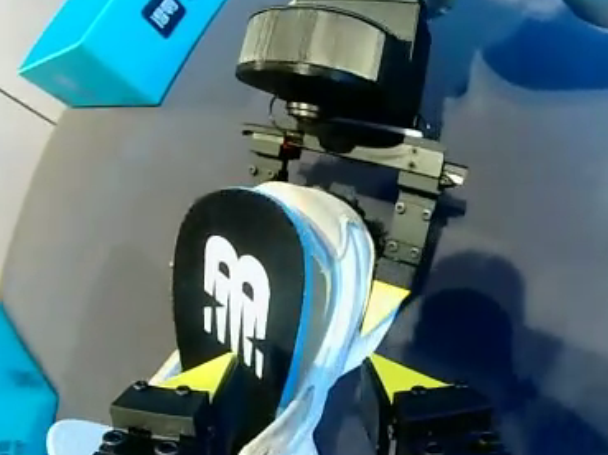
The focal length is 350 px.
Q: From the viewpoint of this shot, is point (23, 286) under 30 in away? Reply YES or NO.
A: YES
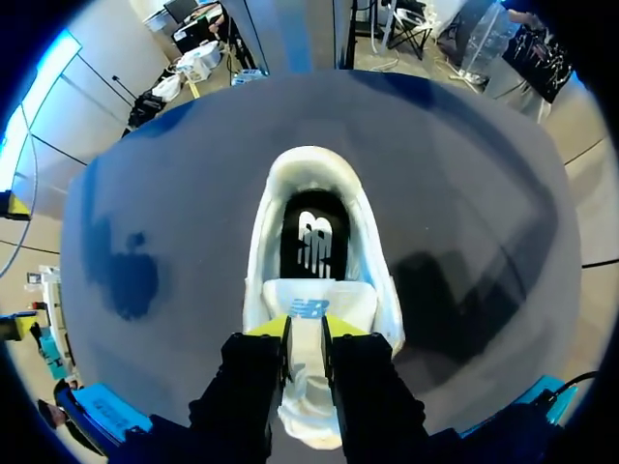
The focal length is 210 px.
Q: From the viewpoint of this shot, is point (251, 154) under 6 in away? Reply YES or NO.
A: NO
